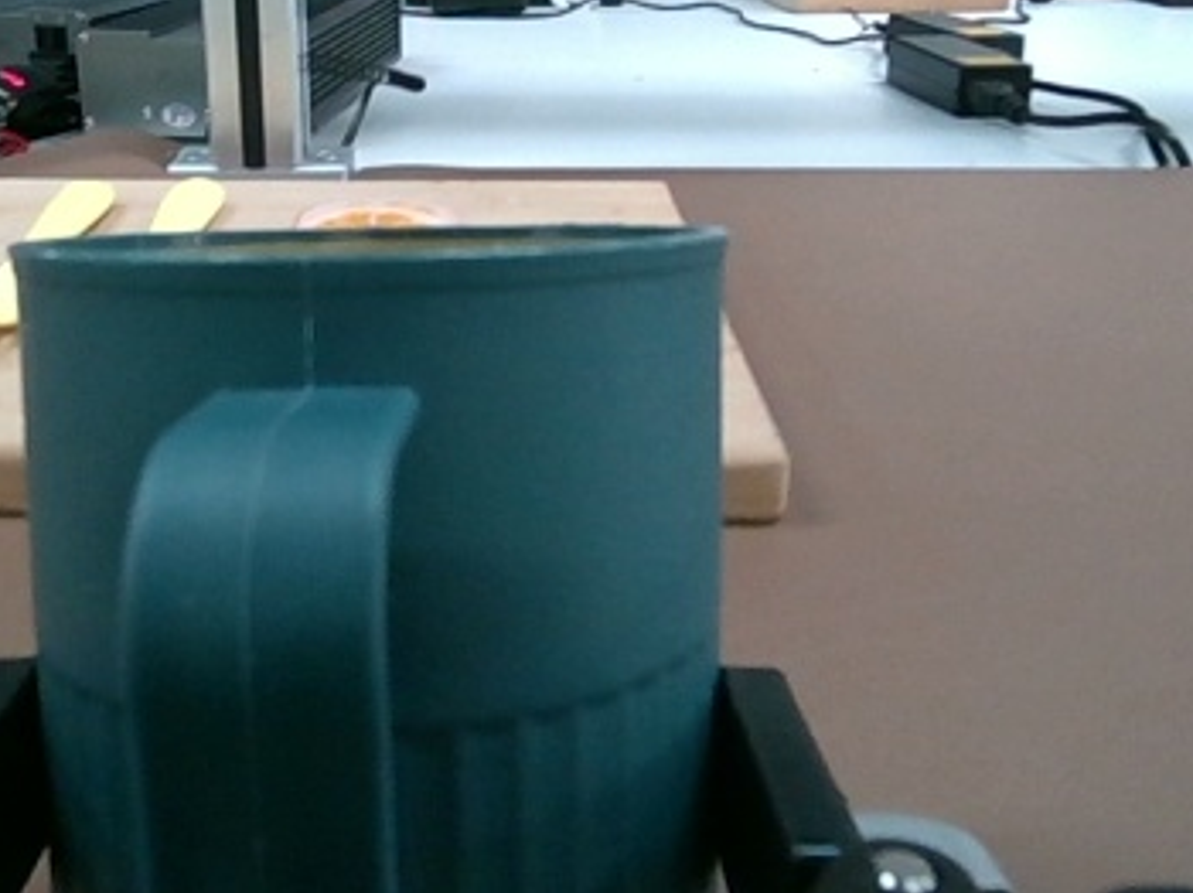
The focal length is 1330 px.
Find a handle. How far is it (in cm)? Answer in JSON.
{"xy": [260, 526], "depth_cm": 9.7}
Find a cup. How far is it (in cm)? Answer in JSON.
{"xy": [373, 492], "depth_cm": 10.0}
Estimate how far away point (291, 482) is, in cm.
9.9
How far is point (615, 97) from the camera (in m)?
0.823
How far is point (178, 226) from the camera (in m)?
0.454
